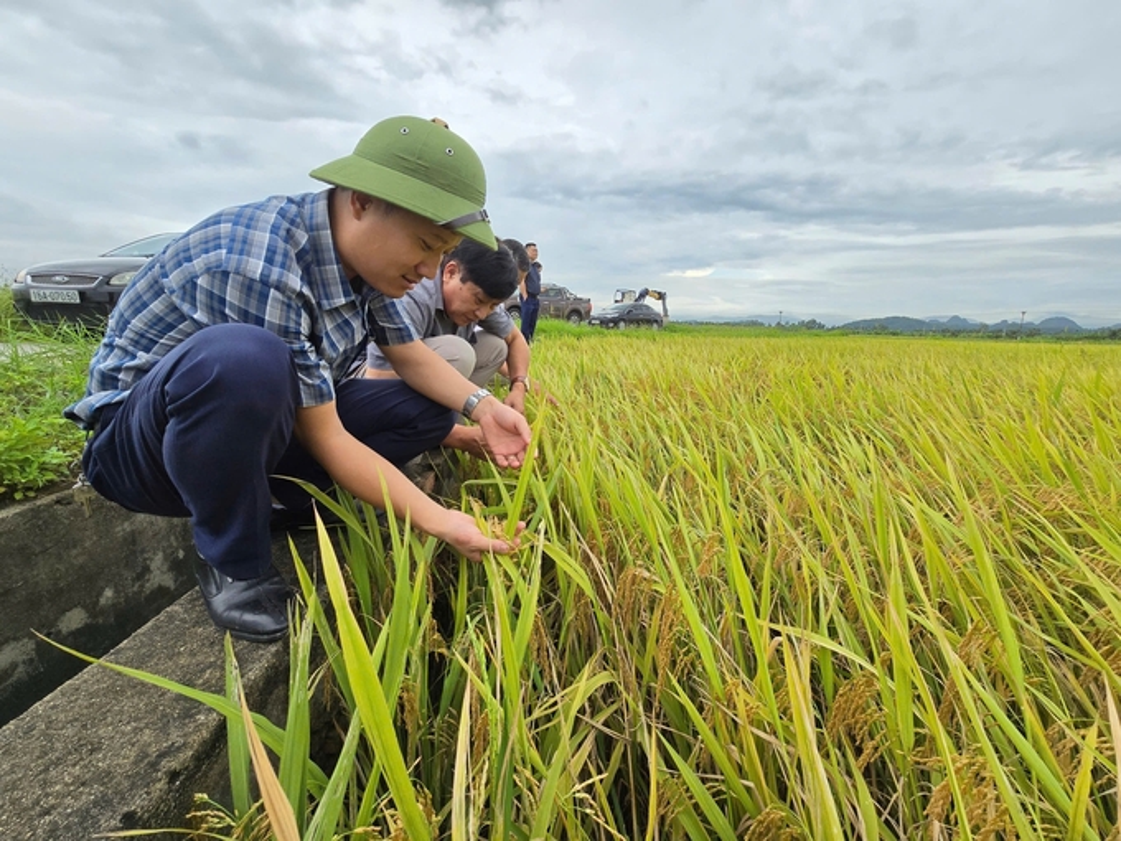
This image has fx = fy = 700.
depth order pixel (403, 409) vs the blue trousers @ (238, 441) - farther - Pixel (403, 409).
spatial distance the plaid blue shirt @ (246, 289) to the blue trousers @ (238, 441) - 0.9 feet.
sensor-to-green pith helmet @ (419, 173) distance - 4.2 feet.
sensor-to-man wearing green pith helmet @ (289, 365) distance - 4.1 feet.
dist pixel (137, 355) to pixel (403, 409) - 1.9 feet.
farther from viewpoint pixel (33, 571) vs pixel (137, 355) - Pixel (33, 571).
